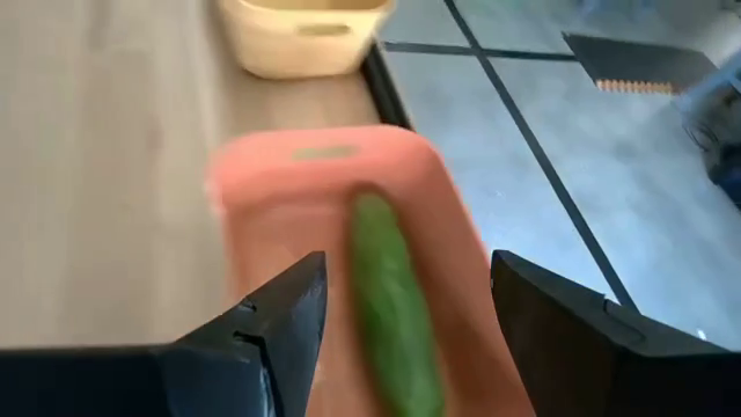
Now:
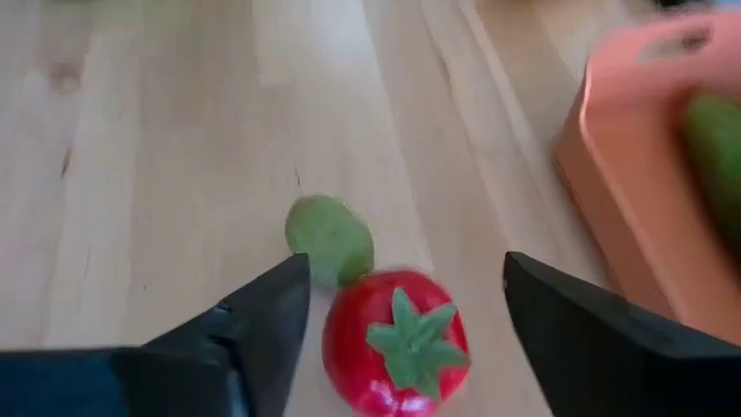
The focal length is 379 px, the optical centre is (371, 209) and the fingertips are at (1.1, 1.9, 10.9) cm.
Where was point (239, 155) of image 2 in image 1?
out of view
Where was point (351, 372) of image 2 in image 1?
out of view
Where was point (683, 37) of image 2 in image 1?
[328, 147]
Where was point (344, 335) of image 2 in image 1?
out of view
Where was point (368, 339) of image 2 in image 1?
out of view
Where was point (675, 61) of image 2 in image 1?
[330, 164]
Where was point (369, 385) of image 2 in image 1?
out of view
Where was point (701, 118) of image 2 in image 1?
[357, 215]
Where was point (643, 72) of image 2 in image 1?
[299, 172]
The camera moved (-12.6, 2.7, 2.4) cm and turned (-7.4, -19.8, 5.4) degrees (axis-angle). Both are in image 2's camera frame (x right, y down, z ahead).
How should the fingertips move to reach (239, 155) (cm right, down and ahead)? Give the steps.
Same point in image 1: out of view, so can't triangulate
Depth ≈ 26.7 cm
Right of the camera = (x - centre x) × depth / focal length = (239 - 371) × 26.7 / 379 = -9.3 cm
Down from the camera = (y - centre y) × depth / focal length = (155 - 209) × 26.7 / 379 = -3.8 cm
From the fingertips = (right, down, depth) - fingertips = (-9.3, -3.8, 26.7) - (1.1, 1.9, 10.9) = (-10.4, -5.7, 15.8) cm
Between the fingers? no
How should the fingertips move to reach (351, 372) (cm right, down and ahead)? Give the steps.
Same point in image 1: out of view, so can't triangulate
Depth ≈ 15.9 cm
Right of the camera = (x - centre x) × depth / focal length = (351 - 371) × 15.9 / 379 = -0.8 cm
Down from the camera = (y - centre y) × depth / focal length = (372 - 209) × 15.9 / 379 = 6.8 cm
From the fingertips = (right, down, depth) - fingertips = (-0.8, 6.8, 15.9) - (1.1, 1.9, 10.9) = (-1.9, 4.9, 5.0) cm
Between the fingers? no
